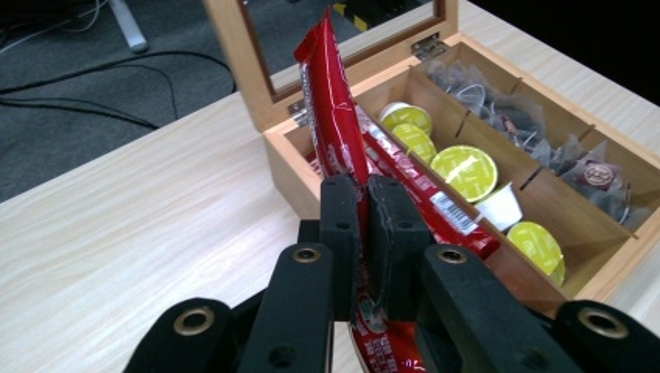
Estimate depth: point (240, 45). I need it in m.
The camera is 0.231 m from point (240, 45).
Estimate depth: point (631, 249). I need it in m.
The camera is 0.214 m from point (631, 249).
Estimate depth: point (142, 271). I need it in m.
The camera is 0.279 m from point (142, 271).
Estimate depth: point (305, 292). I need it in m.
The camera is 0.060 m from point (305, 292).
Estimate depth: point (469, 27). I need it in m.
The camera is 0.464 m from point (469, 27).
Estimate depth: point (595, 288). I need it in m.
The camera is 0.201 m from point (595, 288).
